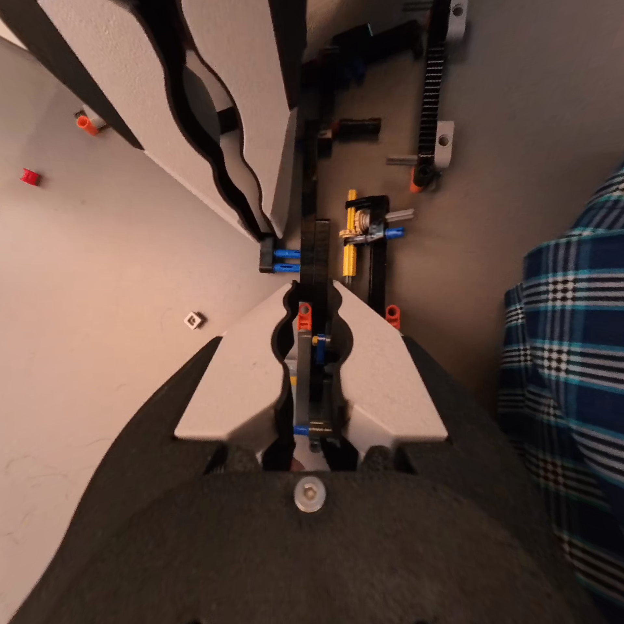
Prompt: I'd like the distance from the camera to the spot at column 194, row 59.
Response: Approximately 160 millimeters.

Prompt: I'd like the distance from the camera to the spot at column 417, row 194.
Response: Approximately 148 millimeters.

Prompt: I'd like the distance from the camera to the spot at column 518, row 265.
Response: Approximately 142 millimeters.

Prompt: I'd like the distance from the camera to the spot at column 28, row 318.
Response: Approximately 173 millimeters.

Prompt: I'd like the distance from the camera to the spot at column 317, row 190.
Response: Approximately 148 millimeters.

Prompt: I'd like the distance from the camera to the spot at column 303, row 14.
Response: Approximately 77 millimeters.

